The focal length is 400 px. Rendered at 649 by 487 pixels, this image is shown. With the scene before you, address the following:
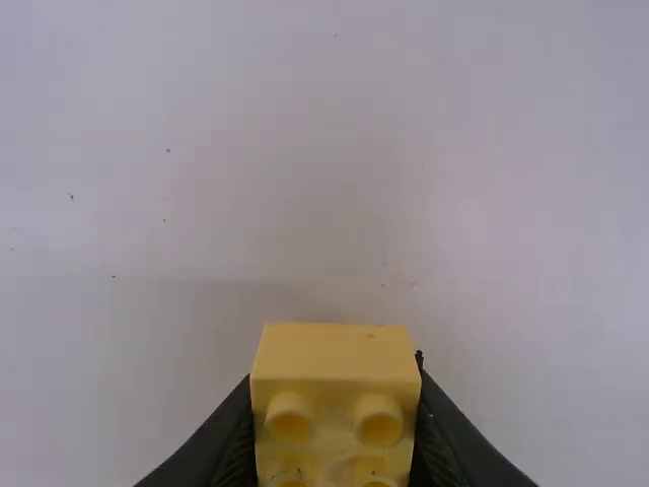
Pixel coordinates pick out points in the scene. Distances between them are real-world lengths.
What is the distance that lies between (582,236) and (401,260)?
0.168 feet

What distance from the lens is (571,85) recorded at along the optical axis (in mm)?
108

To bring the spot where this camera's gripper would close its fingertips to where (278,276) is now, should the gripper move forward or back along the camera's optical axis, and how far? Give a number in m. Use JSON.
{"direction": "forward", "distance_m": 0.022}

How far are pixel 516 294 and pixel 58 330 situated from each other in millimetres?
138

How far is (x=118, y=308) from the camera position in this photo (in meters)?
0.120

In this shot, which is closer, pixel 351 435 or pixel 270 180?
pixel 351 435

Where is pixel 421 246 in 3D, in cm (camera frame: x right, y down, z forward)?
(2.5, 0.0, 11.3)

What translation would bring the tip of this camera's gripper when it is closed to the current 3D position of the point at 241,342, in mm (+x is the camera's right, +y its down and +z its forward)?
(-28, -6, 24)

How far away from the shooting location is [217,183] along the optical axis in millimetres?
115

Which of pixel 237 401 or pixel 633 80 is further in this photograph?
pixel 633 80

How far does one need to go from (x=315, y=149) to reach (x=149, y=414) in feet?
0.313

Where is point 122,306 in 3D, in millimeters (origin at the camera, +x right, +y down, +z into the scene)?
(-64, 18, 120)

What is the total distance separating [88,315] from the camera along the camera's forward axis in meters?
0.120

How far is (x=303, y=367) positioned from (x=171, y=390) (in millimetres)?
64

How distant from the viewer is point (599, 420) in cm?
11.4

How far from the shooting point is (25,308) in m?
0.121

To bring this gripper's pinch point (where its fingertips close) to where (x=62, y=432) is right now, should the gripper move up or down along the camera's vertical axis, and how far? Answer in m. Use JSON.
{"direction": "down", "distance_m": 0.024}

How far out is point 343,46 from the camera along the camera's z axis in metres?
0.110

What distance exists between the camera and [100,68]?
11.5 cm

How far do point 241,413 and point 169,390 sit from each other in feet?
0.201

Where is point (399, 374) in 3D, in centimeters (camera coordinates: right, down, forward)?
(1.3, 2.5, 7.7)

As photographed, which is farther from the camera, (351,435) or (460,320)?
(460,320)

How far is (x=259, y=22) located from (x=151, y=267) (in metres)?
0.077

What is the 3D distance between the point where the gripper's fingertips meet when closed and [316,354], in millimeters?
17

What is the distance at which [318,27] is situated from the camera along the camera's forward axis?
0.110m
